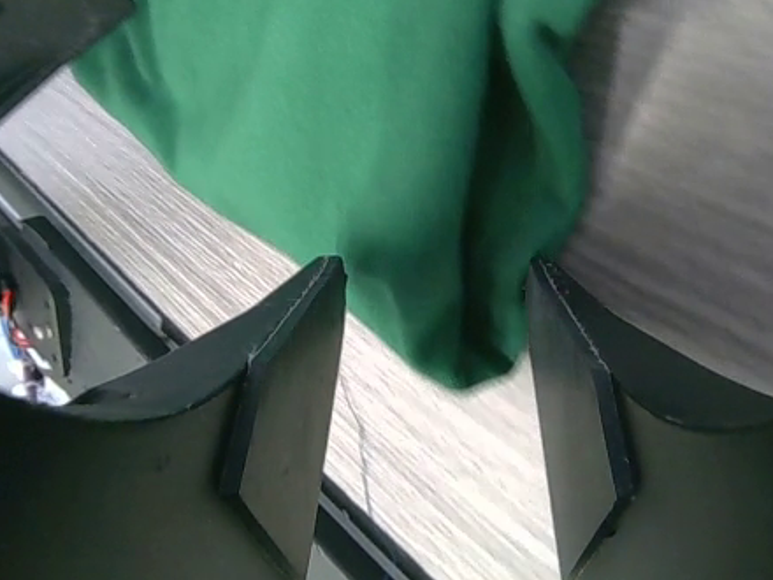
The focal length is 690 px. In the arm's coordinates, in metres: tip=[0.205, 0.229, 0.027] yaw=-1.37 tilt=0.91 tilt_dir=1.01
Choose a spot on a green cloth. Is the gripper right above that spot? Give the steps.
Green cloth: at (322, 0)
Going straight down, the gripper lands at: (434, 275)
Offset right in the image ~ -0.019 m
Offset up in the image ~ 0.057 m
Image right, in the arm's axes = (cos(yaw), sin(yaw)) = (cos(-1.37), sin(-1.37)) = (0.199, -0.980)
Image up, in the arm's axes = (-sin(yaw), cos(yaw)) = (0.980, 0.199)
Move = offset right * image right + offset up * image up = -0.019 * (0.199, -0.980) + 0.057 * (0.980, 0.199) = (0.052, 0.030) m
Goal = tip + move = (0.205, 0.229) + (0.052, 0.030) = (0.257, 0.259) m
Distance to move = sqrt(0.052**2 + 0.030**2) = 0.060 m
Lined up (within 0.02 m)? 0.060 >= 0.02, so no
